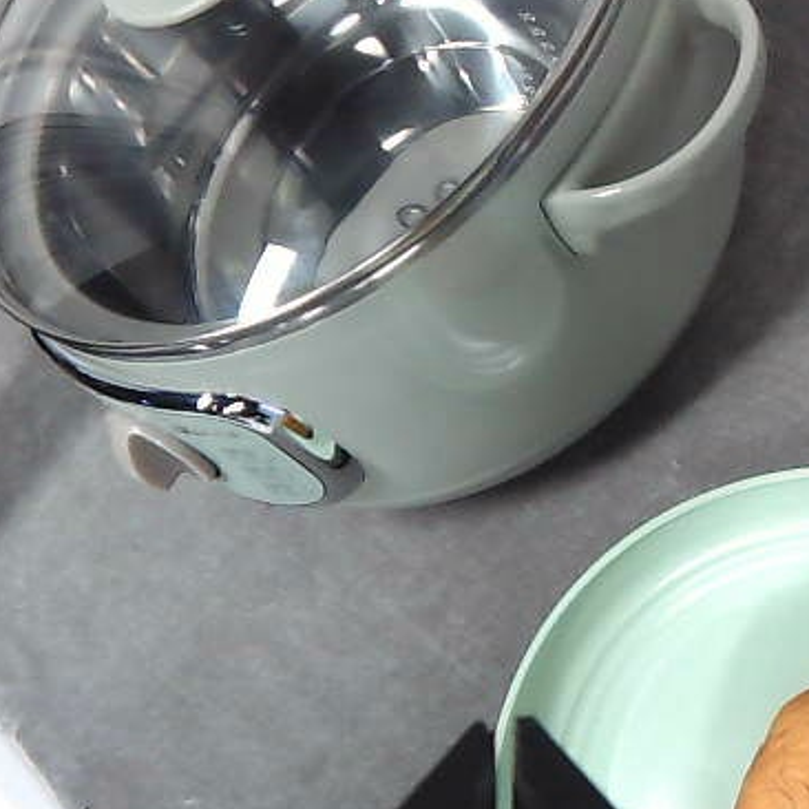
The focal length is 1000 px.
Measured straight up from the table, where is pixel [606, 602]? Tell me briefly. Relative to the table, the height of pixel [606, 602] is 1.9 cm.
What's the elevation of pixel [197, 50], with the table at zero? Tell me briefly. Pixel [197, 50] is 8.5 cm above the table.
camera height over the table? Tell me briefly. The camera is 31.5 cm above the table.
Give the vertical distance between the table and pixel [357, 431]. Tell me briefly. Measured up from the table, pixel [357, 431] is at 8.5 cm.
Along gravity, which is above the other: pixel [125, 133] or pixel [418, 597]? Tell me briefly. Of pixel [125, 133] and pixel [418, 597], pixel [125, 133] is higher.
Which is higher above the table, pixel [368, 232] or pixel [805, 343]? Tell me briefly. Of pixel [368, 232] and pixel [805, 343], pixel [368, 232] is higher.
